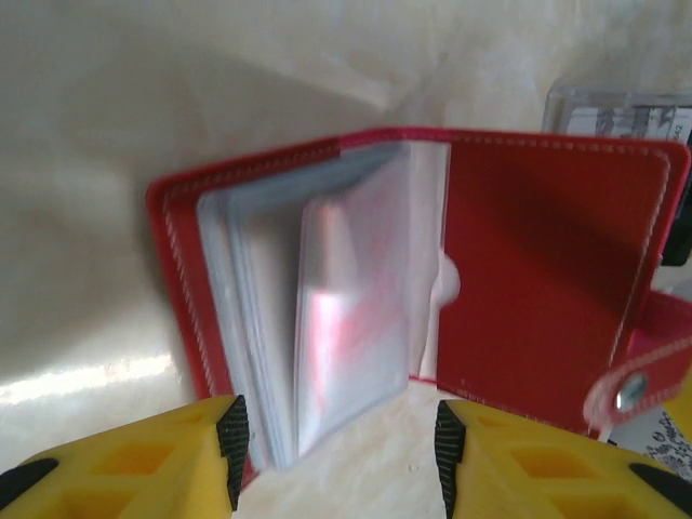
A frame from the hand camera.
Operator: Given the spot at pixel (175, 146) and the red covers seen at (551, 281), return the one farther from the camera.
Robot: red covers seen at (551, 281)
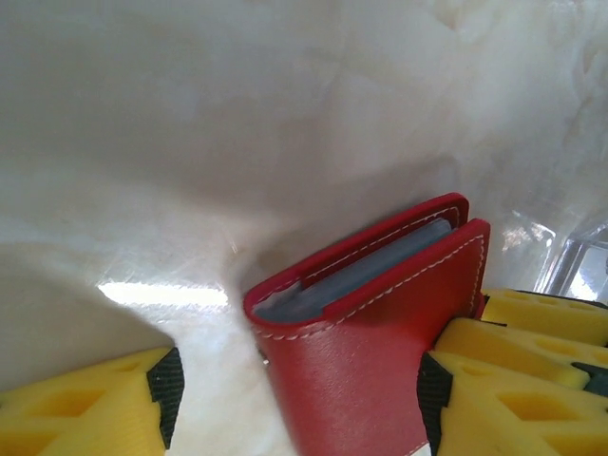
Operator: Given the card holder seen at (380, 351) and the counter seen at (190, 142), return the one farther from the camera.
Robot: card holder
